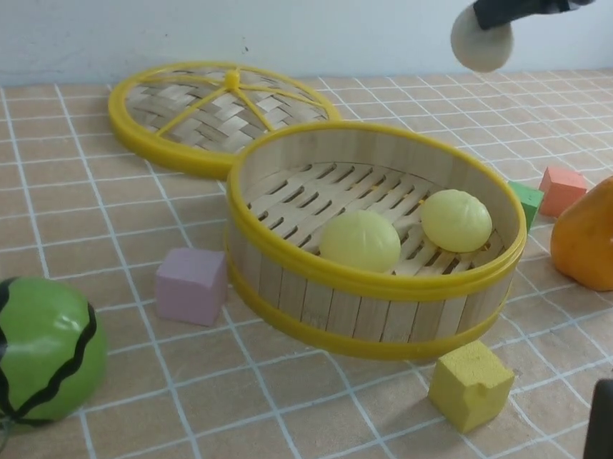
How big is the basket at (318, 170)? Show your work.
Real span ≈ 19.2 cm
Opposite edges: (230, 215), (514, 268)
Span in the image = √((514 - 230)² + (268 - 215)²) = 289 px
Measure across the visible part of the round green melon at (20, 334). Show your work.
Real span ≈ 7.0 cm
Opposite edges: (20, 278), (20, 426)
Span in the image = 426 - 278 = 148 px
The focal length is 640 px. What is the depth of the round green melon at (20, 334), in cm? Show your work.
Depth = focal length · real span / span in the image = 640 · 7.0 / 148 = 30.3 cm
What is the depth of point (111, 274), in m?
0.440
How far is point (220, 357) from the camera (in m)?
0.399
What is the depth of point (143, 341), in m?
0.397
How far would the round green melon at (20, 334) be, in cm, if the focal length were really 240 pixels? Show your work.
Depth = focal length · real span / span in the image = 240 · 7.0 / 148 = 11.4 cm
